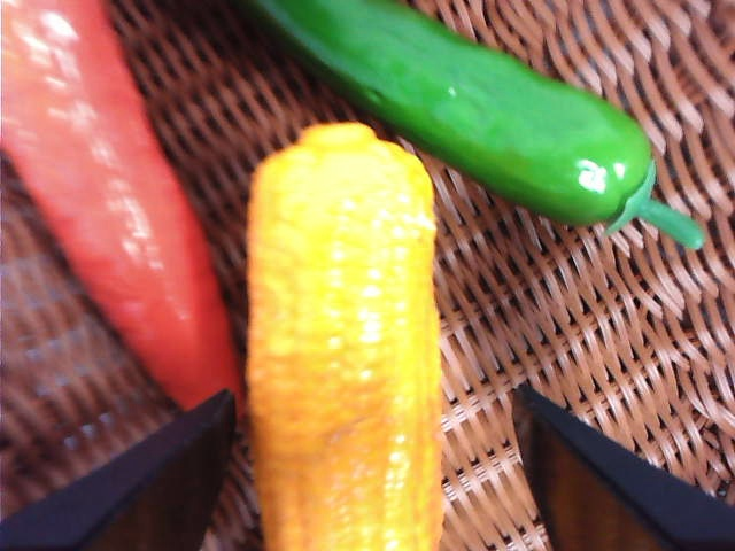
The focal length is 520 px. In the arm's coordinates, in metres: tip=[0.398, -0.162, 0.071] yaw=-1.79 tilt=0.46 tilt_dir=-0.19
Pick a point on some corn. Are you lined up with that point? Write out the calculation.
Corn: pixel (343, 344)
Where the gripper would land: (380, 401)
Offset right in the picture ~ -0.007 m
Offset up in the picture ~ 0.014 m
Picture right, in the arm's axes = (cos(yaw), sin(yaw)) = (cos(-1.79), sin(-1.79)) = (-0.217, -0.976)
Picture up, in the arm's axes = (-sin(yaw), cos(yaw)) = (0.976, -0.217)
Move = offset right * picture right + offset up * picture up = -0.007 * (-0.217, -0.976) + 0.014 * (0.976, -0.217) = (0.015, 0.004) m
Target = tip + move = (0.398, -0.162) + (0.015, 0.004) = (0.413, -0.158) m
Length of the move = sqrt(0.015**2 + 0.004**2) = 0.016 m
Lined up (within 0.02 m)? 0.016 < 0.02, so yes
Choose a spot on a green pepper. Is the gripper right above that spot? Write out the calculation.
Green pepper: pixel (481, 103)
Where the gripper would land: (380, 401)
Offset right in the picture ~ 0.027 m
Offset up in the picture ~ 0.076 m
Picture right, in the arm's axes = (cos(yaw), sin(yaw)) = (cos(-1.79), sin(-1.79)) = (-0.217, -0.976)
Picture up, in the arm's axes = (-sin(yaw), cos(yaw)) = (0.976, -0.217)
Move = offset right * picture right + offset up * picture up = 0.027 * (-0.217, -0.976) + 0.076 * (0.976, -0.217) = (0.068, -0.043) m
Target = tip + move = (0.398, -0.162) + (0.068, -0.043) = (0.466, -0.205) m
Length of the move = sqrt(0.068**2 + (-0.043)**2) = 0.080 m
Lined up (within 0.02 m)? 0.080 >= 0.02, so no
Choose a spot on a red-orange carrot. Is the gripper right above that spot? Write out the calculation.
Red-orange carrot: pixel (103, 218)
Where the gripper would land: (380, 401)
Offset right in the picture ~ -0.066 m
Offset up in the picture ~ 0.045 m
Picture right, in the arm's axes = (cos(yaw), sin(yaw)) = (cos(-1.79), sin(-1.79)) = (-0.217, -0.976)
Picture up, in the arm's axes = (-sin(yaw), cos(yaw)) = (0.976, -0.217)
Move = offset right * picture right + offset up * picture up = -0.066 * (-0.217, -0.976) + 0.045 * (0.976, -0.217) = (0.058, 0.055) m
Target = tip + move = (0.398, -0.162) + (0.058, 0.055) = (0.456, -0.107) m
Length of the move = sqrt(0.058**2 + 0.055**2) = 0.080 m
Lined up (within 0.02 m)? 0.080 >= 0.02, so no
